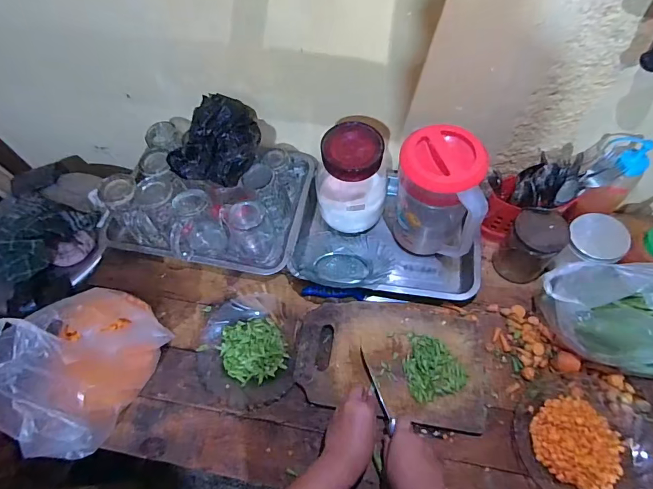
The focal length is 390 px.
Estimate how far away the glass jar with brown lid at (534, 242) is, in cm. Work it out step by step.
Opposite edges: (557, 212), (501, 277)
Physical size: about 14.8 cm
Apparent size = sqrt((557 - 501)^2 + (277 - 212)^2) = 86 px
Depth = focal length * physical size / apparent size = 390 * 14.8 / 86 = 67.1 cm
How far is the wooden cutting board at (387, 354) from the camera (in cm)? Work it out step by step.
Opposite edges: (296, 345), (484, 378)
Physical size: about 31.7 cm
Apparent size = sqrt((484 - 296)^2 + (378 - 345)^2) = 191 px
Depth = focal length * physical size / apparent size = 390 * 31.7 / 191 = 64.7 cm
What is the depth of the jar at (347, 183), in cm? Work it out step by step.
Opposite edges: (354, 120), (349, 233)
Physical size: about 20.3 cm
Apparent size = sqrt((354 - 349)^2 + (233 - 120)^2) = 113 px
Depth = focal length * physical size / apparent size = 390 * 20.3 / 113 = 70.1 cm
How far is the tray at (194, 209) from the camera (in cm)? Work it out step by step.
Opposite edges: (101, 185), (302, 222)
Physical size: about 40.0 cm
Apparent size = sqrt((302 - 101)^2 + (222 - 185)^2) = 204 px
Depth = focal length * physical size / apparent size = 390 * 40.0 / 204 = 76.5 cm
